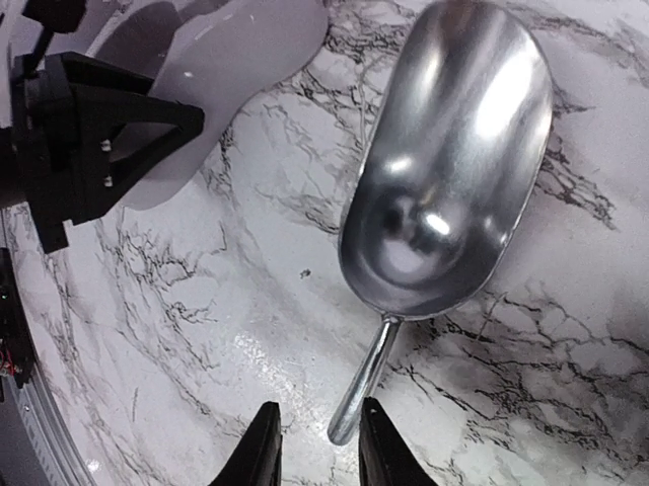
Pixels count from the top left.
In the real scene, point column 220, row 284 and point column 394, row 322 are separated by ten centimetres, point to point.
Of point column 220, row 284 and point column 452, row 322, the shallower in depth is point column 452, row 322.
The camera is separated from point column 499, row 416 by twelve centimetres.
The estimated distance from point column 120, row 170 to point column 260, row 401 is fourteen centimetres.
